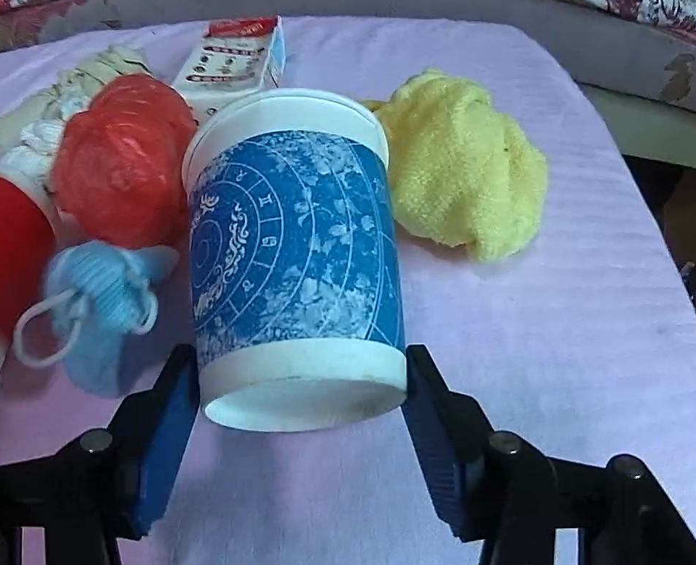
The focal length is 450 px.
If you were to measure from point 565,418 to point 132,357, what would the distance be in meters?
0.160

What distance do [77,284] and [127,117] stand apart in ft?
0.219

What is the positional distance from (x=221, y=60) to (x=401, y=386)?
212 millimetres

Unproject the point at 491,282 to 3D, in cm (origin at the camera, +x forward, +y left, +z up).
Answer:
(17.7, -5.9, -0.1)

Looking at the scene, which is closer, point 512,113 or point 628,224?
point 628,224

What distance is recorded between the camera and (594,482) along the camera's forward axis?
0.234 ft

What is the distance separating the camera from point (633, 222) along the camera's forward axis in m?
0.203

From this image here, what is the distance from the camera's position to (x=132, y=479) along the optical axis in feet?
0.216

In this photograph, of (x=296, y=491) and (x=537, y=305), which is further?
(x=537, y=305)

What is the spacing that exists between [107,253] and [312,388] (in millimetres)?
65

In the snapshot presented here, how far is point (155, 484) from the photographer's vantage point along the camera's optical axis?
73 millimetres

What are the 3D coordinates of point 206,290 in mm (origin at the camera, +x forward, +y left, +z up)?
(105, 34, -2)

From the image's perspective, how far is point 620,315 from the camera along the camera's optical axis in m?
0.168

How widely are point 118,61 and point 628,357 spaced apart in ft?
1.001

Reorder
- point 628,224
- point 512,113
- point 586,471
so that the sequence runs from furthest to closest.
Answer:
point 512,113
point 628,224
point 586,471

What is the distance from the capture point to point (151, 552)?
11.1cm

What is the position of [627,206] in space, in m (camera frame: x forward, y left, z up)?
(0.211, -0.157, 0.038)

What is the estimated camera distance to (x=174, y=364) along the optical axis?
0.102 m

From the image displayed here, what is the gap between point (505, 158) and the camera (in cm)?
15.5

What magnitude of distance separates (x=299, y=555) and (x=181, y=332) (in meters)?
0.092

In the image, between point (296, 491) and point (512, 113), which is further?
point (512, 113)

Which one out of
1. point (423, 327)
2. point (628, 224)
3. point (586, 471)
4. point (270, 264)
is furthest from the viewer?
point (628, 224)

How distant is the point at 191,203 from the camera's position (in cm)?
12.5
